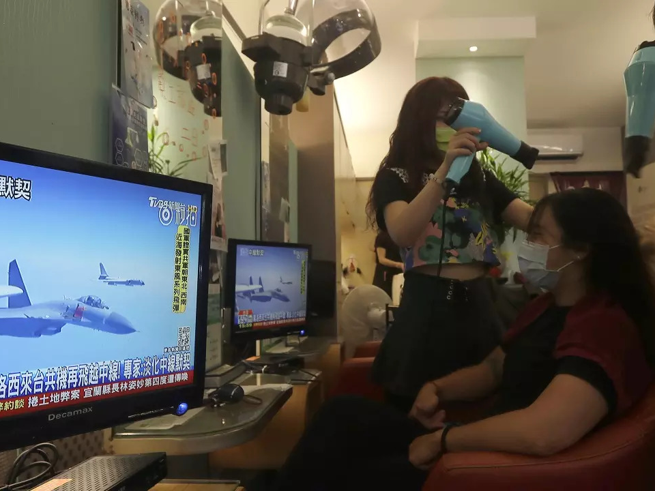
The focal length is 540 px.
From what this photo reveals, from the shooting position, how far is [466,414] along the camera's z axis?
1.55 m

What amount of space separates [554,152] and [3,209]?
6824 mm

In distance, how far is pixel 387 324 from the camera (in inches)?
113

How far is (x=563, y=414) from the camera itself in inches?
40.9

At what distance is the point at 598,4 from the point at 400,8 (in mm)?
1371

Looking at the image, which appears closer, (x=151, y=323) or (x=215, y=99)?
(x=151, y=323)

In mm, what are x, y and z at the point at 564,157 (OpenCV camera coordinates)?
(2894, -1081, 6705)

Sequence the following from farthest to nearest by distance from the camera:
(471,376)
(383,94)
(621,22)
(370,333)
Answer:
(383,94) → (621,22) → (370,333) → (471,376)

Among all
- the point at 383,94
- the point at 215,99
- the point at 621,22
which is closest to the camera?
the point at 215,99

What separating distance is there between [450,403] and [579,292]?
1.55 feet

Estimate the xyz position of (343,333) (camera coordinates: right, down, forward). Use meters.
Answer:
(0.09, 0.50, 3.07)

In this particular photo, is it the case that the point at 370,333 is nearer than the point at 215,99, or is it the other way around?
the point at 215,99

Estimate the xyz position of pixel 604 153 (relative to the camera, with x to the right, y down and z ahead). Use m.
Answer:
(3.43, -1.14, 6.83)

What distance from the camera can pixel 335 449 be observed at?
132 centimetres

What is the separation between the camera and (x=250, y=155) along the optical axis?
7.97 feet

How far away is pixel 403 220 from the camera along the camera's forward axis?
1.43m

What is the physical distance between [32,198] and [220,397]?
2.23 ft

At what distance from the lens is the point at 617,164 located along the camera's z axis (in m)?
6.83

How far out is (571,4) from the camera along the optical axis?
12.5ft

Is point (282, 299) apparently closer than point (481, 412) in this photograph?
No

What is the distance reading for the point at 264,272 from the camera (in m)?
2.05

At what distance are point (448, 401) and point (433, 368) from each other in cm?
10

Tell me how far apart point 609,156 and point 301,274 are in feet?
19.3
